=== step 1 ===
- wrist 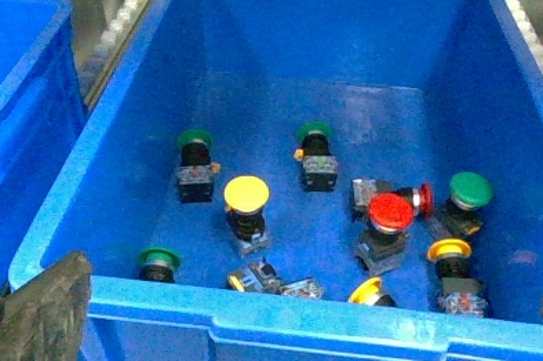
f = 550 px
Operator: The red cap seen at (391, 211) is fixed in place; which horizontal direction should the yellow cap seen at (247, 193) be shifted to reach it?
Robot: right
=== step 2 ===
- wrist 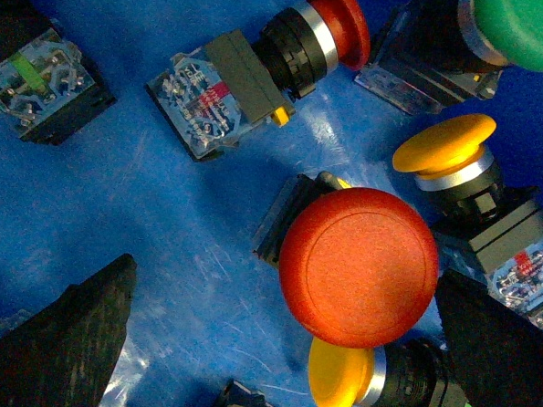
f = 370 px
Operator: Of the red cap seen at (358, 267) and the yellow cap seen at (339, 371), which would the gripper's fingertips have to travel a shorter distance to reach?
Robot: red cap
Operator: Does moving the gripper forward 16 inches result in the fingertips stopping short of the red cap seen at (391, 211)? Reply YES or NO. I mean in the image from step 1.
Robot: NO
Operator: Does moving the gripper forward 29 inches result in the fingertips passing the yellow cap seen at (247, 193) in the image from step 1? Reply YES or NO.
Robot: YES
